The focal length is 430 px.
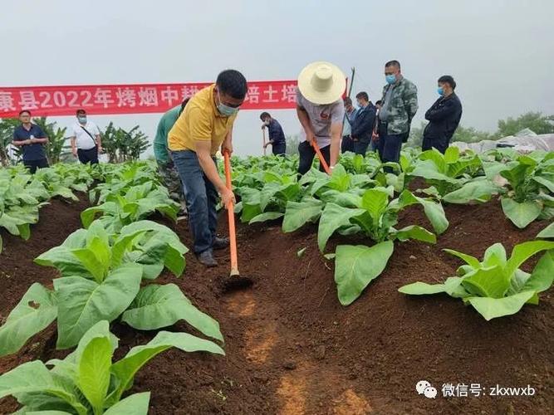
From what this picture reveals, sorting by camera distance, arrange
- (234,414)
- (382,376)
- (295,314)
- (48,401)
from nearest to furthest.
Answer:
(48,401)
(234,414)
(382,376)
(295,314)

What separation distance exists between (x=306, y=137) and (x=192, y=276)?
2.79m

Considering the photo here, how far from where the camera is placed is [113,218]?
3643 millimetres

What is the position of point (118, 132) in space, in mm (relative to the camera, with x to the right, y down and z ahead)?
(-6619, -3136, 17969)

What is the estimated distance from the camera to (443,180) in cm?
380

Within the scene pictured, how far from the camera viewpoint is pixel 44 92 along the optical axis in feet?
50.3

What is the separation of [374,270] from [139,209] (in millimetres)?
2128

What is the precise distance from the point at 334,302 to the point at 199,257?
158 centimetres

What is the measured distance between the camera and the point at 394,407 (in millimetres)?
1813

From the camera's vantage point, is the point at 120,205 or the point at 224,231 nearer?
the point at 120,205

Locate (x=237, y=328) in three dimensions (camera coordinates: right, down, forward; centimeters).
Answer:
(-24, 76, 270)

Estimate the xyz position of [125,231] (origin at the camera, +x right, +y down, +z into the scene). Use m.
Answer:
(-0.84, 0.14, 2.39)

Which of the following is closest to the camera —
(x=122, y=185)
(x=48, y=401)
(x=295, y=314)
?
(x=48, y=401)

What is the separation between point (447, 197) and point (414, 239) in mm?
701

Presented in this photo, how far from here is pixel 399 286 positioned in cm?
242

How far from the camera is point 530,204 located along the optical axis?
10.5 feet

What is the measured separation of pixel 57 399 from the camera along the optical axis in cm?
143

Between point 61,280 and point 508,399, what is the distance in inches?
74.0

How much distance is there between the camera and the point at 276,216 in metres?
4.30

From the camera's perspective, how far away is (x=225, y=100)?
3.30m

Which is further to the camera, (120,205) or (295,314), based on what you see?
(120,205)

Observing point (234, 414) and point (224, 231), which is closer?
point (234, 414)

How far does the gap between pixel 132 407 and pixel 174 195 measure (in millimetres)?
4761
